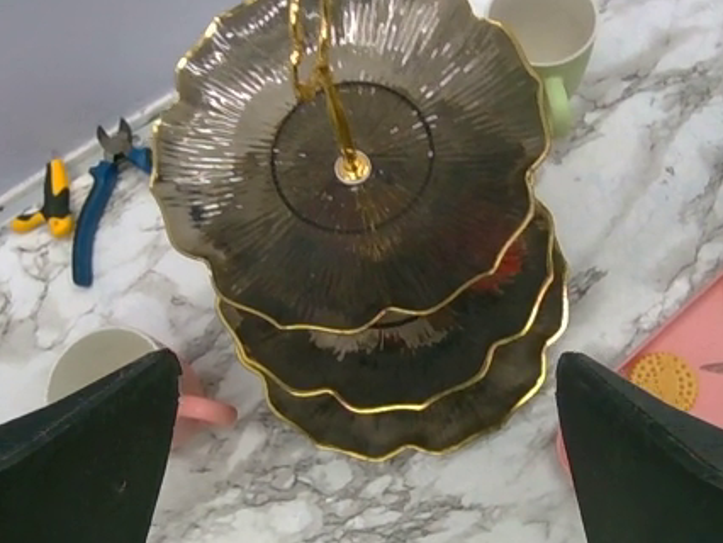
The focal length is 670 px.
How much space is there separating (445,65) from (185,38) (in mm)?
359

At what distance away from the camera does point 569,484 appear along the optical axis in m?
0.465

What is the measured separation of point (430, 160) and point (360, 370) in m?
0.135

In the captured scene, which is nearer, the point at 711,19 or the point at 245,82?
the point at 245,82

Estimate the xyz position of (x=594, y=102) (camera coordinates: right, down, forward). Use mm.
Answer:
(199, -144, 559)

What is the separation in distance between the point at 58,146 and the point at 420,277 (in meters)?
0.461

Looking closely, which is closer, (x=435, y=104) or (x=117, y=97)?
(x=435, y=104)

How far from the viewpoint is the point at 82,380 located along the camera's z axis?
0.454 meters

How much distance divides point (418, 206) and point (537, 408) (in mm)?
251

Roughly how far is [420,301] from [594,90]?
38.3 cm

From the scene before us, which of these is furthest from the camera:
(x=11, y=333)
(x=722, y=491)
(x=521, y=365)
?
(x=11, y=333)

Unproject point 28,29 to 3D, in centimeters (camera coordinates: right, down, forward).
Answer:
(-24.7, -18.0, 50.7)

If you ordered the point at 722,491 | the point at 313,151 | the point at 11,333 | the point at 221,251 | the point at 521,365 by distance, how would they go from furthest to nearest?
the point at 11,333 → the point at 521,365 → the point at 313,151 → the point at 221,251 → the point at 722,491

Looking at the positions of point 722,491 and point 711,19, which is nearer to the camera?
point 722,491

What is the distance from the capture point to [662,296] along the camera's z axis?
49.8 cm

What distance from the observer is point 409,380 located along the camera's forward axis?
0.369 m

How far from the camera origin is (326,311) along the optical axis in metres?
0.274

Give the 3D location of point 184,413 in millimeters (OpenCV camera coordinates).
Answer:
(-113, 91, 429)

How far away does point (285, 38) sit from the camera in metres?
0.309

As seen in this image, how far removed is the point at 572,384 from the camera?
13.2cm

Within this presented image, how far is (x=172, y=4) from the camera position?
0.555 metres

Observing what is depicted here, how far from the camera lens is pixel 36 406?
0.542m

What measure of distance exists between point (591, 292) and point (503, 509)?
0.580ft
